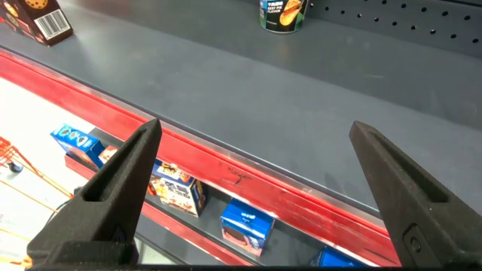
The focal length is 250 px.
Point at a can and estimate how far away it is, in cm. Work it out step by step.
Pixel: (282, 12)
Endpoints: (260, 16), (303, 16)
Apparent size = 303 − 260 = 43 px
True size ≈ 7.0 cm
Distance = focal length × true size / apparent size = 250 × 7.0 / 43 = 40.7 cm
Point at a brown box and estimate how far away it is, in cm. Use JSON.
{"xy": [34, 17], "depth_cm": 33.2}
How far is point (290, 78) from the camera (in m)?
0.332
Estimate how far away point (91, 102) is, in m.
0.307
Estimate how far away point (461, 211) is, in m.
0.073
